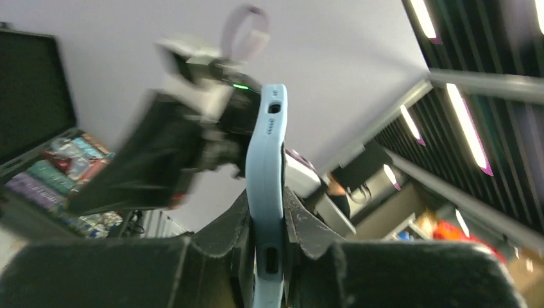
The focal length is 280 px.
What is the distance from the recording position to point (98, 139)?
0.714 metres

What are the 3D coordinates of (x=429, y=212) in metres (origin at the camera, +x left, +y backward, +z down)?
(-2.371, -4.156, 0.845)

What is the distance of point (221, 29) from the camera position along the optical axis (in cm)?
69.9

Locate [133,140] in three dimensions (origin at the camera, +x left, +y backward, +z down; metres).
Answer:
(0.124, -0.242, -0.014)

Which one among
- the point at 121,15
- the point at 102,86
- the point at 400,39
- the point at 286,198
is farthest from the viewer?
the point at 400,39

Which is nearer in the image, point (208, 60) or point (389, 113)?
point (208, 60)

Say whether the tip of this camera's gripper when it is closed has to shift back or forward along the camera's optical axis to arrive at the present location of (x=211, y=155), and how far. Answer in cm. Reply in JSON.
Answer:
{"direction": "forward", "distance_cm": 14.1}

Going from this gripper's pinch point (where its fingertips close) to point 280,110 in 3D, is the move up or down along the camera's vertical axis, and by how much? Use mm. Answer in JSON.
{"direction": "up", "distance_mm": 39}

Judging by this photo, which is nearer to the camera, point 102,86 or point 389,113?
point 102,86

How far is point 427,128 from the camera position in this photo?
3.840m

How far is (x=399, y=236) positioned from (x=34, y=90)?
4467 mm

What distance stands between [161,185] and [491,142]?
3579 millimetres

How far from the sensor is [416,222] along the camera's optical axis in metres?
4.155

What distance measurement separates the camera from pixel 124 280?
0.031 metres

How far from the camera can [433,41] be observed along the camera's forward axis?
2562 mm

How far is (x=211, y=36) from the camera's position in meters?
0.700

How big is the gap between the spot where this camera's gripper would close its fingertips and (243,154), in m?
0.220

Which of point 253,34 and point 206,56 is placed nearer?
point 206,56

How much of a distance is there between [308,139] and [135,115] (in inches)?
19.83

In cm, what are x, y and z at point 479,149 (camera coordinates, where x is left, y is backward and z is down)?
(-234.7, -310.6, -8.2)

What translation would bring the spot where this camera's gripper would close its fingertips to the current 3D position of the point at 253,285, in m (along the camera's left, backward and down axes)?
(0.005, 0.047, 0.029)

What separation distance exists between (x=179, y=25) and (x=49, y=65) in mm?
299

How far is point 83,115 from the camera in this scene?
69.7cm

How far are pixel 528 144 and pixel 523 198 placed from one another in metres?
0.907

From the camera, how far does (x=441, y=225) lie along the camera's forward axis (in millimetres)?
3705

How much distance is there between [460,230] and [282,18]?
4.432 meters

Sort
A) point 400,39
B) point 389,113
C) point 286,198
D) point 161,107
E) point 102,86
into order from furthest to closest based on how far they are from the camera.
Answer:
point 389,113 > point 400,39 > point 102,86 > point 161,107 > point 286,198
